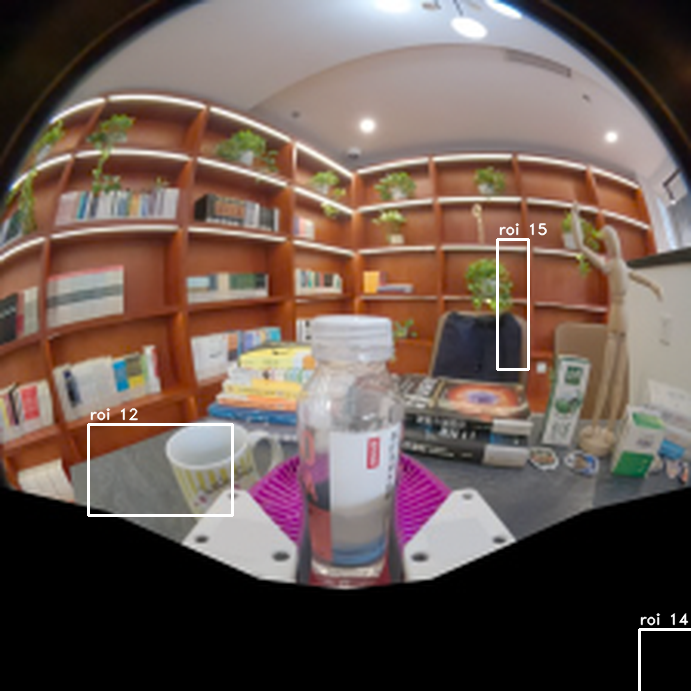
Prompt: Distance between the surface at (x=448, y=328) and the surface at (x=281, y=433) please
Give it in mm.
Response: Approximately 766 mm.

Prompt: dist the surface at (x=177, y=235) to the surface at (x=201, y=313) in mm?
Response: Approximately 500 mm.

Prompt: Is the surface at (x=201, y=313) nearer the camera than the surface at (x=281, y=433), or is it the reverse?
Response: The surface at (x=281, y=433).

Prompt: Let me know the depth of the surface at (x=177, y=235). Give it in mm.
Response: Approximately 1108 mm.

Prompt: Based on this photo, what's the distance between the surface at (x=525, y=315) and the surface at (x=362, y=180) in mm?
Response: Approximately 1994 mm.

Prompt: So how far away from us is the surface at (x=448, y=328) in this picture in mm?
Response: Approximately 939 mm.

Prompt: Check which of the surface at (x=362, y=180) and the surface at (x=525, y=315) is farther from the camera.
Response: The surface at (x=362, y=180).

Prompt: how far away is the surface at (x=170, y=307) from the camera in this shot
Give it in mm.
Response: Approximately 1160 mm.

